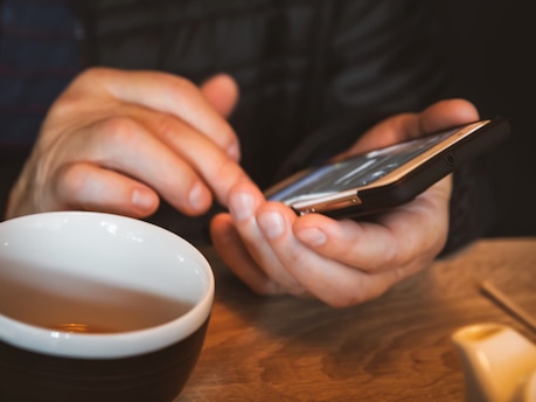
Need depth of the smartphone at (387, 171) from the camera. 523 mm
